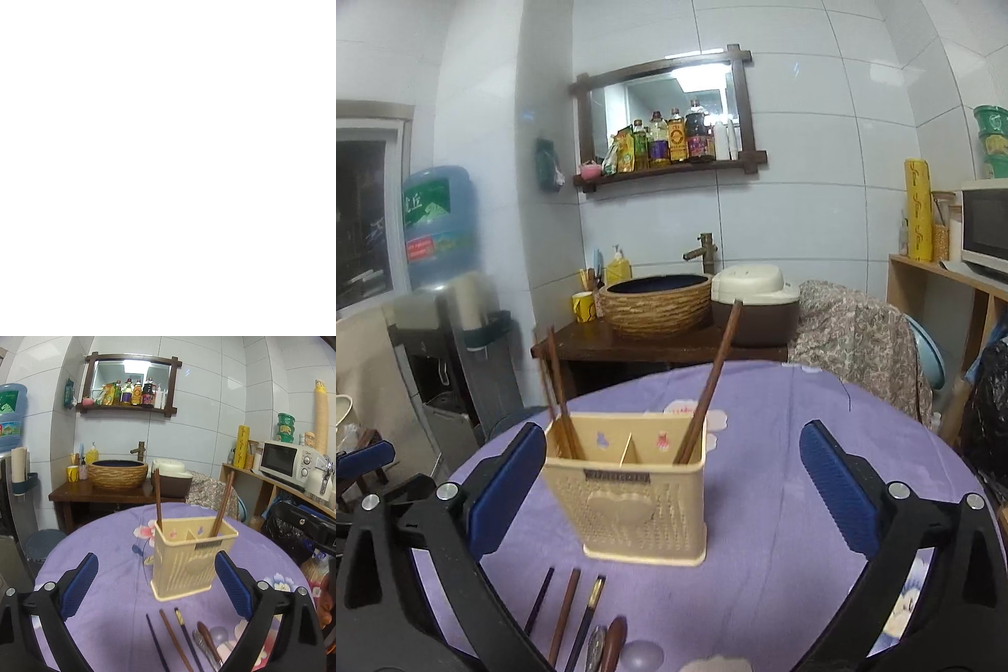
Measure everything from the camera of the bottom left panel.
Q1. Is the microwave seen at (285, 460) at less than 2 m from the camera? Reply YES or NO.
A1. YES

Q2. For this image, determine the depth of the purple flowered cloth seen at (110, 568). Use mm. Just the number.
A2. 331

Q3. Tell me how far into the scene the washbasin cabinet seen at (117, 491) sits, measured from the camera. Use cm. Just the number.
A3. 85.7

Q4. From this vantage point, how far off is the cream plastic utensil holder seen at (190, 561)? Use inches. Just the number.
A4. 9.6

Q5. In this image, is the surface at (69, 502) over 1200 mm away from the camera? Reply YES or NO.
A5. NO

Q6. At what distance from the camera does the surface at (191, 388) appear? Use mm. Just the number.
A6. 1061

